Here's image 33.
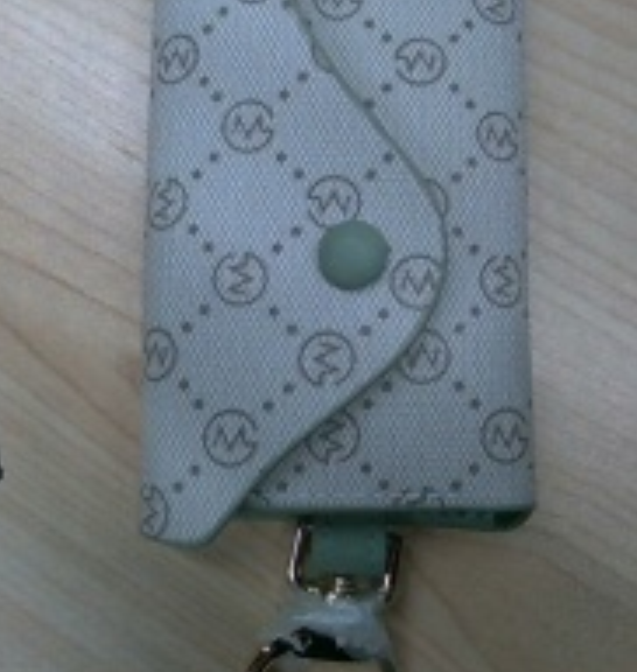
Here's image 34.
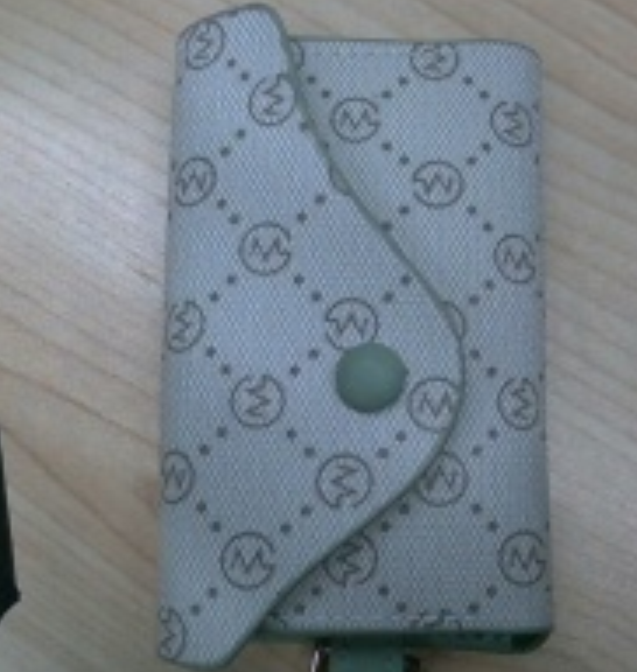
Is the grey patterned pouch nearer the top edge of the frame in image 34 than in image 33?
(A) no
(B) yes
A
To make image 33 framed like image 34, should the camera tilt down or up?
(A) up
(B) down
A
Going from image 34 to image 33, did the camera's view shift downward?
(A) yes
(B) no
A
